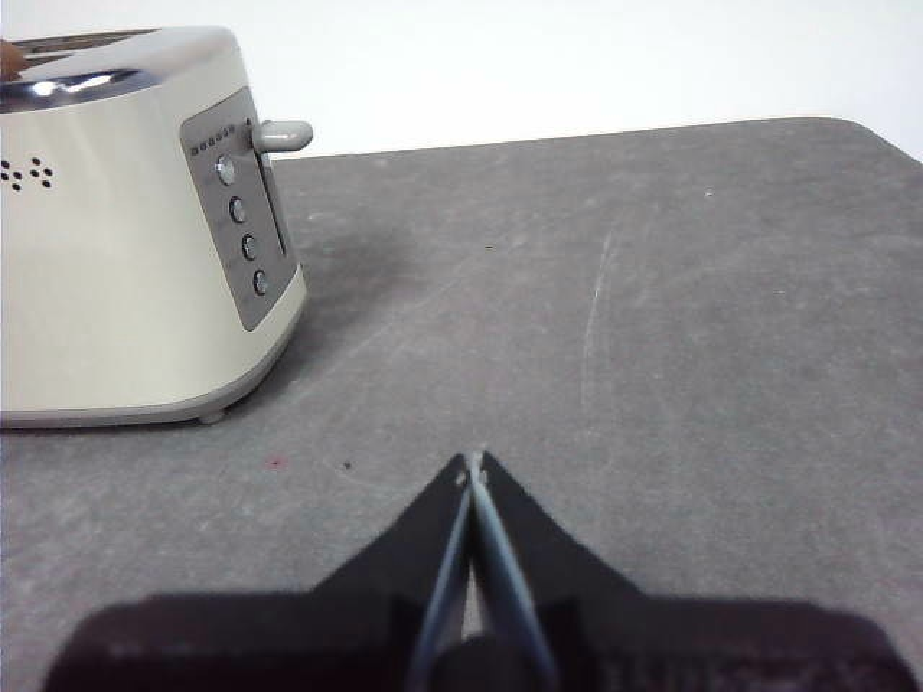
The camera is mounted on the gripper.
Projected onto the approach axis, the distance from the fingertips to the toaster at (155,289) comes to 18.9 cm.
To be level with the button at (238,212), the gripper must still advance 23.4 cm.
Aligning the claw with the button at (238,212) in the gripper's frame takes 12.1 cm to the left and 1.4 cm up.
